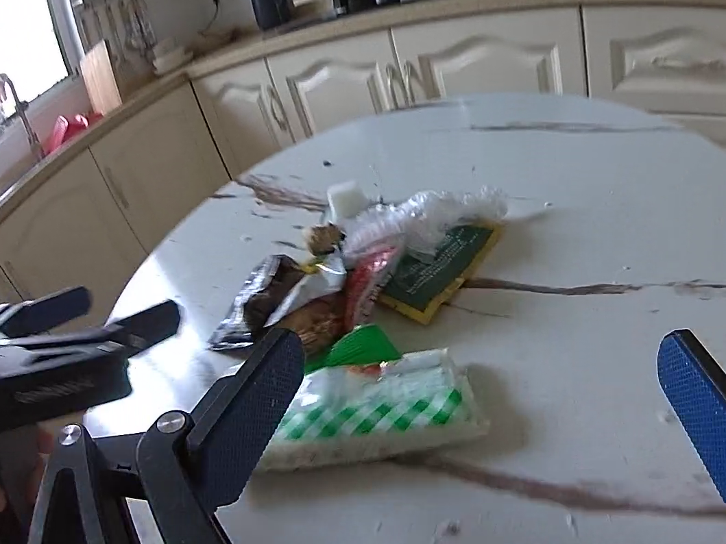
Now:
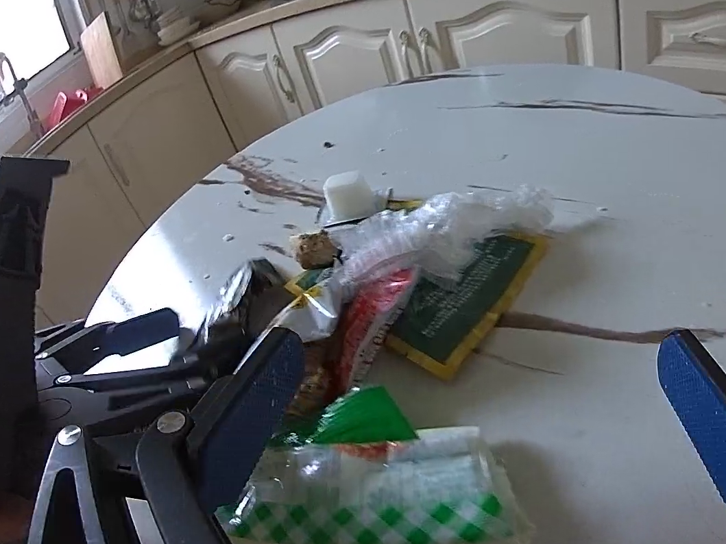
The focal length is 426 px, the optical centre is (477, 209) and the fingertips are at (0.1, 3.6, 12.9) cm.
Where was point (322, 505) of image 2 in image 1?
[331, 407]
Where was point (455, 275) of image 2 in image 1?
[432, 251]
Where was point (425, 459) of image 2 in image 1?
[408, 371]
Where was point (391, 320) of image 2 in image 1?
[383, 283]
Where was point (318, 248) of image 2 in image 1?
[325, 237]
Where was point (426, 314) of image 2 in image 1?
[409, 279]
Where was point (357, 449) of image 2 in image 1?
[358, 368]
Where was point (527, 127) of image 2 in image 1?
[494, 145]
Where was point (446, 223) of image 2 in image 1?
[424, 211]
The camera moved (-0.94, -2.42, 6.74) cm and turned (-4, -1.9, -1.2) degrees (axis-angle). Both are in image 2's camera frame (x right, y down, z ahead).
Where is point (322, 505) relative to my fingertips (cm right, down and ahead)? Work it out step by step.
Same point in image 1: (331, 407)
Lens distortion: too large to triangulate
Depth by eye ≈ 11.2 cm
Right of the camera ≈ -5.3 cm
Down from the camera ≈ 10.1 cm
Offset = (right, down, depth) - fingertips = (-5.3, 10.1, 11.2) - (0.1, 3.6, 12.9) = (-5.4, 6.5, -1.7) cm
If I closed now, would that point be between the fingertips? no
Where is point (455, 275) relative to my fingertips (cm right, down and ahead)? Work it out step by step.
Same point in image 1: (432, 251)
Lens distortion: small
Corrected for the turn = (432, 251) rotated by (4, 1.9, 1.2) degrees = (446, 220)
Parallax in y = 220 - 275 = -55 px
Pixels from centre = 220 - 209 = 11 px
Depth = (focal length · move down - pixels from centre · move ahead) / parallax = (426 · (-2.42) - 11 · 6.74) / (-55) = (-1030.92 - 74.14) / (-55) = -1105.06 / (-55) = 20.1 cm
Right of the camera = (x - centre x) · depth / focal length = (455 - 477) · 20.1 / 426 = -1.0 cm
Down from the camera = (y - centre y) · depth / focal length = (275 - 209) · 20.1 / 426 = 3.1 cm
Offset = (right, down, depth) - fingertips = (-1.0, 3.1, 20.1) - (0.1, 3.6, 12.9) = (-1.1, -0.5, 7.2) cm
If I closed now, would that point be between the fingertips? no
